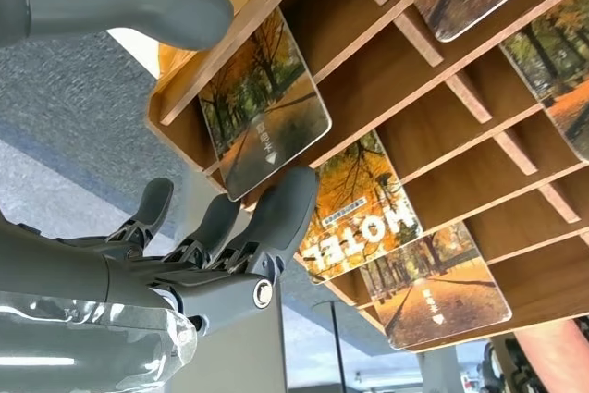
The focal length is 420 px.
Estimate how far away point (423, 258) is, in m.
0.18
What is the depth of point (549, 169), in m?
0.13
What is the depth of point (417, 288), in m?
0.18
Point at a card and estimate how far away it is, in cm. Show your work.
Location: (434, 290)
Endpoints: (379, 315), (487, 268)
Size in the image = sqrt((487 - 379)**2 + (315 - 268)**2) = 118 px
Actual size ~ 5.2 cm
Distance from the camera = focal length * actual size / size in the image = 420 * 5.2 / 118 = 18.5 cm
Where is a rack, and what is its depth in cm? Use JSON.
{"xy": [556, 261], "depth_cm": 16.2}
